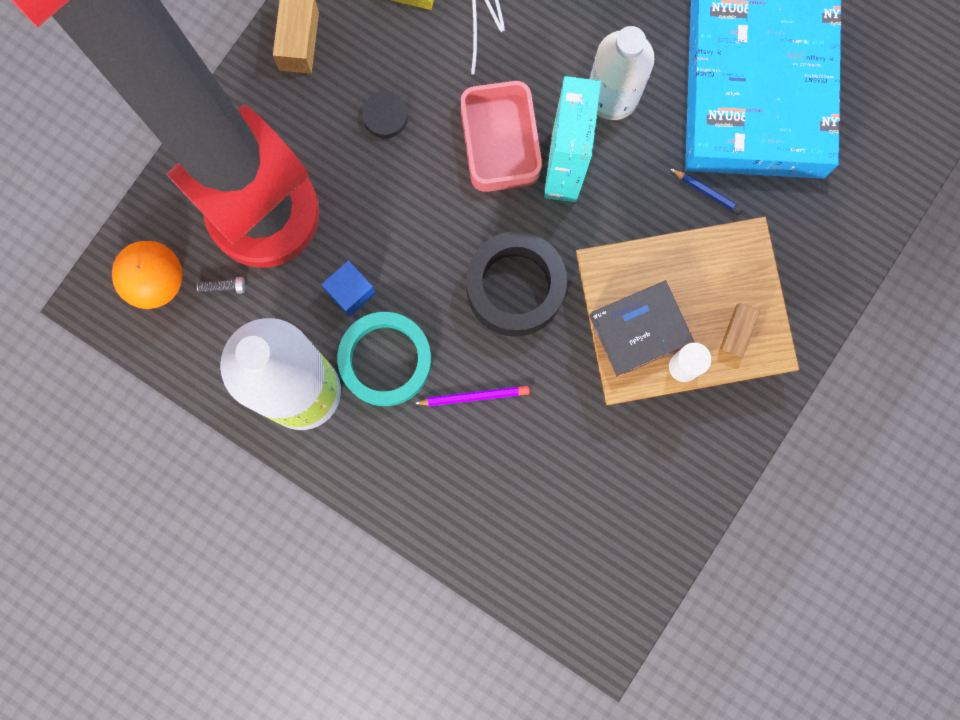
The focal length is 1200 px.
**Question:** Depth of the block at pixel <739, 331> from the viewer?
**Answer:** about 1.28 m

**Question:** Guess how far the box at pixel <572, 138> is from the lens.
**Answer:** about 1.21 m

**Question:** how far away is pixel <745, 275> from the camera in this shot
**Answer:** about 1.31 m

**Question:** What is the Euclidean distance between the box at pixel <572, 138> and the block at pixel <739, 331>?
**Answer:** about 0.28 m

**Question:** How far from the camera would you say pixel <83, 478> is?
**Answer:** about 2.12 m

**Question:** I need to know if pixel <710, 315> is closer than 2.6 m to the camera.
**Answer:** yes

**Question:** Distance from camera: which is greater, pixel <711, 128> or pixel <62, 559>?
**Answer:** pixel <62, 559>

